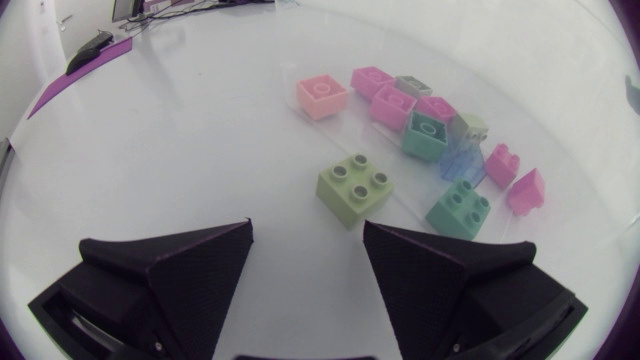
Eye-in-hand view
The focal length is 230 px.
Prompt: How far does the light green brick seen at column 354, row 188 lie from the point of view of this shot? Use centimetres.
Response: 11.4

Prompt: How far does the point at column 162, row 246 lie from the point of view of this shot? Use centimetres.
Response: 5.3

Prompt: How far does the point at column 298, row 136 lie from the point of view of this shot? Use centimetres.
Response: 17.1

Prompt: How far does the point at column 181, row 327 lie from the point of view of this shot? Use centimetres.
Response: 4.7

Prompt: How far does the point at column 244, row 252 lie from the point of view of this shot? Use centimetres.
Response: 10.0

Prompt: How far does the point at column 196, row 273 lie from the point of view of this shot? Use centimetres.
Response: 5.9

